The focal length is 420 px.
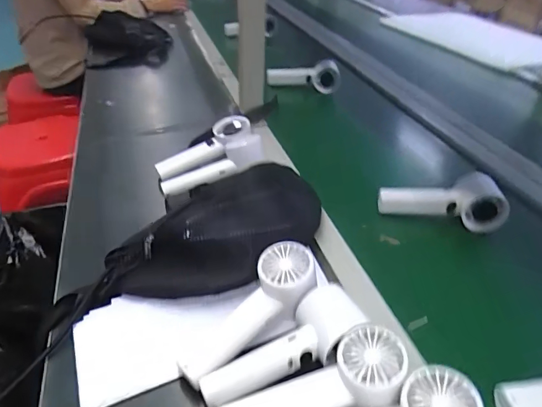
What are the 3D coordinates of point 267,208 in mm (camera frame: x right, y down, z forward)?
(-4, 6, 491)

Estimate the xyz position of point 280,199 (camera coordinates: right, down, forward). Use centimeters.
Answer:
(1.2, -0.4, 50.1)

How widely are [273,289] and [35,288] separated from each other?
1.917ft

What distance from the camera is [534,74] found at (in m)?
1.034

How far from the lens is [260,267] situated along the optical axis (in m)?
0.402

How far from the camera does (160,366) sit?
38.0cm

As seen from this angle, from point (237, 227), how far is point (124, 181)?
1.235ft

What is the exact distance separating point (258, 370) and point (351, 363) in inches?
3.12

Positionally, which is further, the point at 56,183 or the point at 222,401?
the point at 56,183

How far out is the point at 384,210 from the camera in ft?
1.839

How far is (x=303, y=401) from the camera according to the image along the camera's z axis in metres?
0.334

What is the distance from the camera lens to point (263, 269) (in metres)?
0.401

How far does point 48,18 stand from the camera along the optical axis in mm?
1482

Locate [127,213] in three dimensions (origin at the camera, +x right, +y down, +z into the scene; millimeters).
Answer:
(-262, 19, 763)

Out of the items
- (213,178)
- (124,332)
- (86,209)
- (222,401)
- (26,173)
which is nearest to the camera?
(222,401)

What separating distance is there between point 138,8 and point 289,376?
1383 mm

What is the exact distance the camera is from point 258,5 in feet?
2.394

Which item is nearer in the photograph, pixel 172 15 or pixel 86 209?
pixel 86 209

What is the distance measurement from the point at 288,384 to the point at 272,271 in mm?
100

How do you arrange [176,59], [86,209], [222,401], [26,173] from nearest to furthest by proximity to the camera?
[222,401] → [86,209] → [176,59] → [26,173]

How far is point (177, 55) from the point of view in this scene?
1.145 m

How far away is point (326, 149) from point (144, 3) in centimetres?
89.5

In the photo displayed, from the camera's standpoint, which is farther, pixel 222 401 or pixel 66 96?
pixel 66 96
